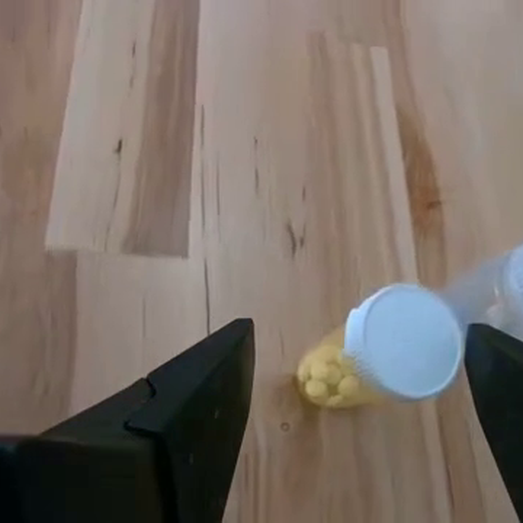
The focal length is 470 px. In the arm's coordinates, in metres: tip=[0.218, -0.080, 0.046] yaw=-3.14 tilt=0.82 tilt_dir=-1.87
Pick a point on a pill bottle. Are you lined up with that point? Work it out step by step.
Pill bottle: pixel (387, 349)
Going straight down, the gripper lands at: (367, 347)
Error right in the image: about 0.003 m
Error up in the image: about -0.002 m
Image right, in the arm's axes = (cos(yaw), sin(yaw)) = (cos(-3.14), sin(-3.14)) = (-1.000, -0.002)
Image up, in the arm's axes = (-sin(yaw), cos(yaw)) = (0.002, -1.000)
Move = error right * image right + error up * image up = 0.003 * (-1.000, -0.002) + (-0.002) * (0.002, -1.000) = (-0.003, 0.002) m
Goal = tip + move = (0.218, -0.080) + (-0.003, 0.002) = (0.215, -0.078) m
Length of the move = sqrt((-0.003)^2 + 0.002^2) = 0.004 m
Lined up (within 0.02 m)? 0.004 < 0.02, so yes
